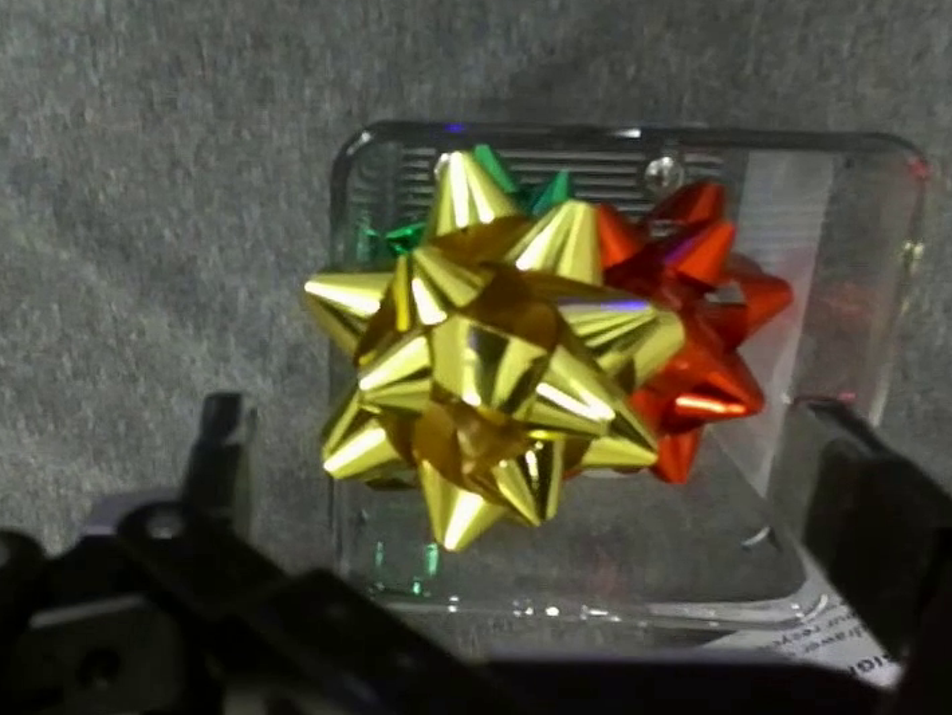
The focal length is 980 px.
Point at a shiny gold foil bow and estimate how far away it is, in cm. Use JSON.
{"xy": [500, 348], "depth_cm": 16.4}
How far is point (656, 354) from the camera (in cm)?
17.4
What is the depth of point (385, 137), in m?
0.17
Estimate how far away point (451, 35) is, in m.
0.24
